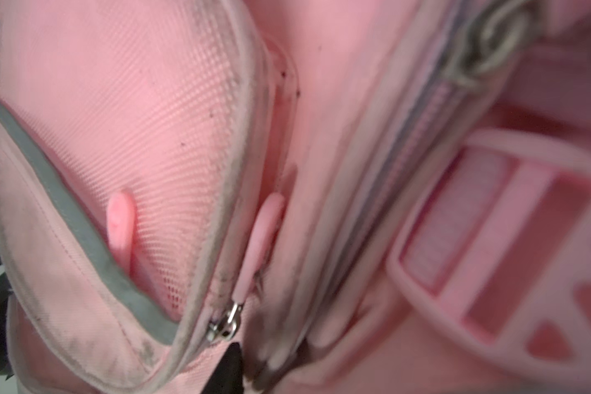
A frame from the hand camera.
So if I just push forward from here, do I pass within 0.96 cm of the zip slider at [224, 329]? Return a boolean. False
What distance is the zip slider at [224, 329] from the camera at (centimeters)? 9.5 cm
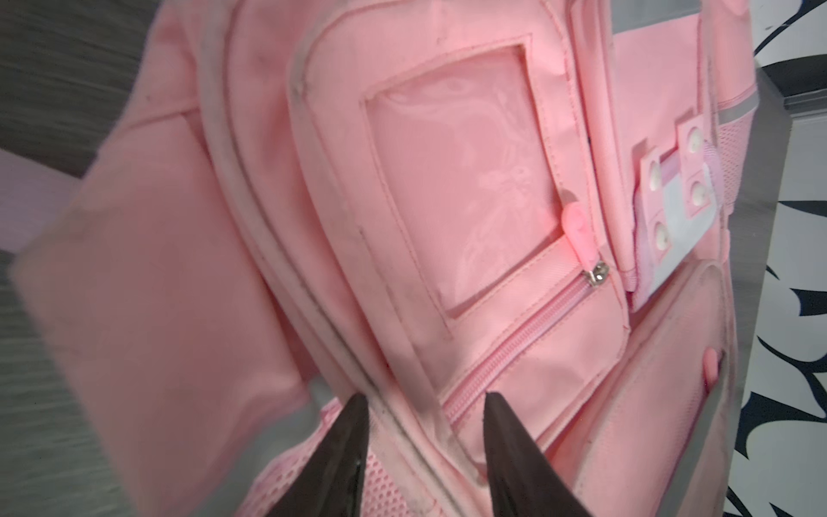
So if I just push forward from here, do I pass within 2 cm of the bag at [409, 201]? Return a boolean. False
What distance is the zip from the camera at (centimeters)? 13.6 cm
